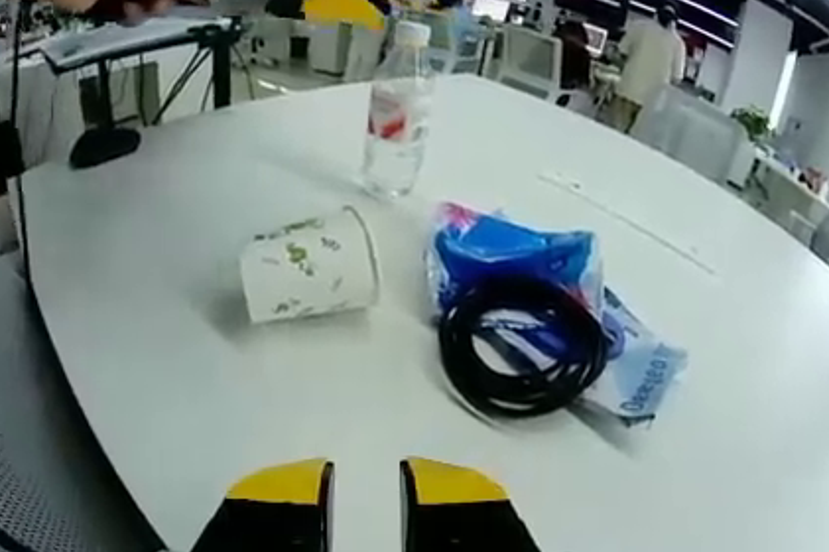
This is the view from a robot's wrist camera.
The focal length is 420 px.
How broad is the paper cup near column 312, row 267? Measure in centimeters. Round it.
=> approximately 8 centimetres
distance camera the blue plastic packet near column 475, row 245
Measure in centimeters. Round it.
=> approximately 30 centimetres
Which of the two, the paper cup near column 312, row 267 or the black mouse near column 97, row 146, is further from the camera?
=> the black mouse
